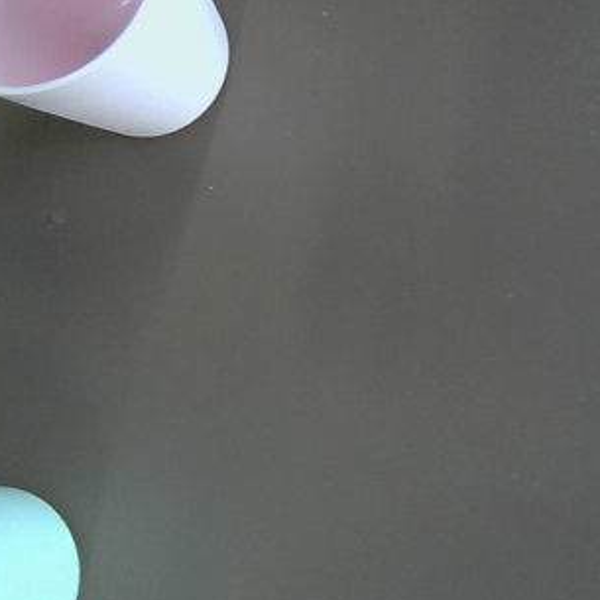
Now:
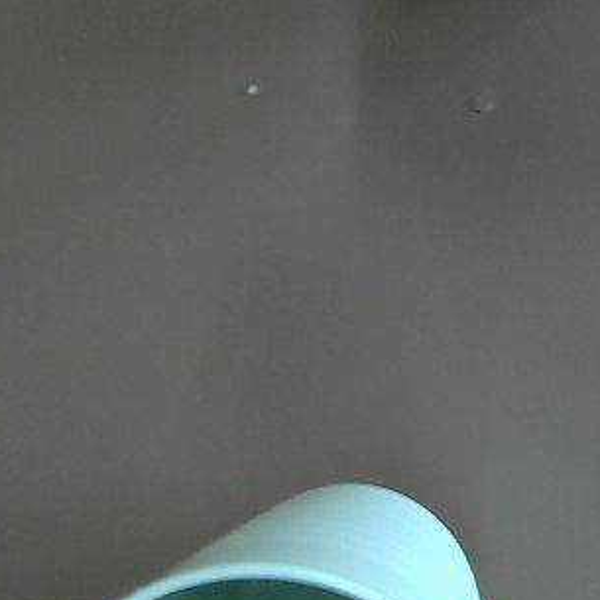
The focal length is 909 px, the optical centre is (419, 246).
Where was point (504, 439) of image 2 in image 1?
[21, 453]
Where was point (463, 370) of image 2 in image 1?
[5, 400]
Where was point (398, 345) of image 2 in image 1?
out of view
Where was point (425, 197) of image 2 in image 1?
[6, 276]
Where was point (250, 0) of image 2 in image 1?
out of view
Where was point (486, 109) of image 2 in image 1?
[58, 222]
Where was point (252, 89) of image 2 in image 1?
out of view
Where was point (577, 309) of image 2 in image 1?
[87, 369]
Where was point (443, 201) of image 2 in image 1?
[17, 281]
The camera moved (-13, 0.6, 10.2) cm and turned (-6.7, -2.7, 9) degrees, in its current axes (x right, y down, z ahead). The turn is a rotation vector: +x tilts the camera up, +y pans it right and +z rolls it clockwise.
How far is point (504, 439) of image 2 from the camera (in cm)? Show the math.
Same point in image 1: (21, 453)
Lens distortion: small
Corrected for the turn = (21, 453) rotated by (6.7, 2.7, -9) degrees = (107, 395)
Parallax in x = 107 − 504 = -397 px
Pixels from centre = 107 − 419 = -312 px
Depth = (focal length × move right − pixels from centre × move ahead) / parallax = (909 × (-13) − (-312) × 10.2) / (-397) = (-11817 − (-3182.4)) / (-397) = -8634.6 / (-397) = 21.7 cm
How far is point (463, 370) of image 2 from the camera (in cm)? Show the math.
Same point in image 1: (5, 400)
Lens distortion: small
Corrected for the turn = (5, 400) rotated by (6.7, 2.7, -9) degrees = (82, 348)
Parallax in x = 82 − 463 = -381 px
Pixels from centre = 82 − 419 = -337 px
Depth = (focal length × move right − pixels from centre × move ahead) / parallax = (909 × (-13) − (-337) × 10.2) / (-381) = (-11817 − (-3437.4)) / (-381) = -8379.6 / (-381) = 22.0 cm
